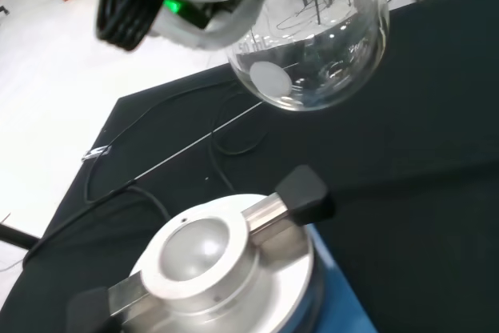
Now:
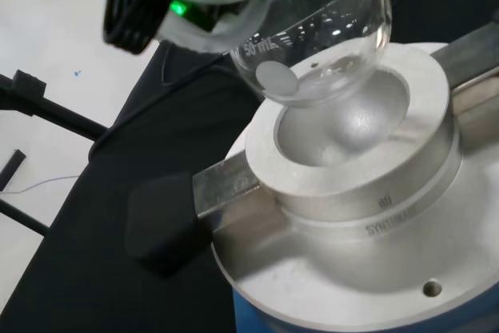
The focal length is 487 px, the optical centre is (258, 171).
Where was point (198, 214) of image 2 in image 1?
[112, 314]
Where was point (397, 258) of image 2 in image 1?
[225, 330]
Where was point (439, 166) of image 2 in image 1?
[246, 276]
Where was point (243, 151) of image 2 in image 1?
[140, 271]
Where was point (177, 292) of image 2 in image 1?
out of view
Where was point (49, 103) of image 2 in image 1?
out of view
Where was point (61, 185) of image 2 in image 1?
out of view
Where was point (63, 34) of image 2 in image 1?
out of view
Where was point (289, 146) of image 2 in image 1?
[167, 268]
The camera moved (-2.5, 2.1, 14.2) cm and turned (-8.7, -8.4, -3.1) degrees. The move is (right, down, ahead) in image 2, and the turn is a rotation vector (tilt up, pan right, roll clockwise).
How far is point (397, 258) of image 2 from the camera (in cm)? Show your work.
Same point in image 1: (225, 330)
Lens distortion: small
Corrected for the turn = (225, 330) rotated by (8.7, 8.4, 3.1) degrees = (290, 251)
Disparity in x = 290 - 397 = -107 px
Pixels from centre = 290 - 258 = 32 px
Depth = (focal length * move right - pixels from centre * move ahead) / disparity = (487 * (-2.5) - 32 * 14.2) / (-107) = (-1217.5 - 454.4) / (-107) = -1671.9 / (-107) = 15.6 cm
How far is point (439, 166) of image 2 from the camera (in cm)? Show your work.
Same point in image 1: (246, 276)
Lens distortion: small
Corrected for the turn = (246, 276) rotated by (8.7, 8.4, 3.1) degrees = (314, 202)
Disparity in x = 314 - 439 = -125 px
Pixels from centre = 314 - 258 = 56 px
Depth = (focal length * move right - pixels from centre * move ahead) / disparity = (487 * (-2.5) - 56 * 14.2) / (-125) = (-1217.5 - 795.2) / (-125) = -2012.7 / (-125) = 16.1 cm
